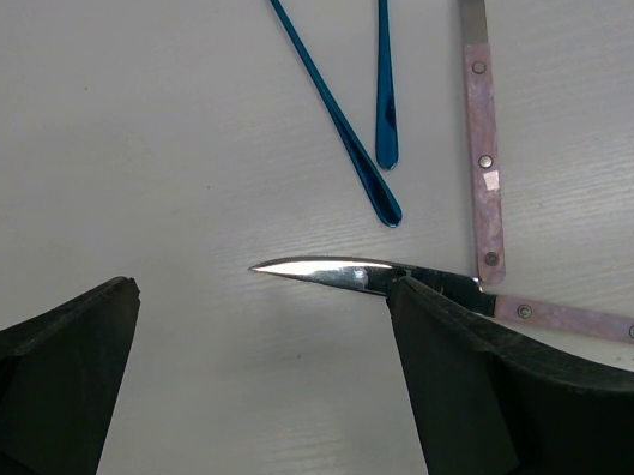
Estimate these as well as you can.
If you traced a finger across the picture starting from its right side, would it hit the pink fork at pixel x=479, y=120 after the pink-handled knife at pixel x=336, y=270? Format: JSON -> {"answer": "no"}
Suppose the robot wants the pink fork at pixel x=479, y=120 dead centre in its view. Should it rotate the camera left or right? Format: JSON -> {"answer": "right"}
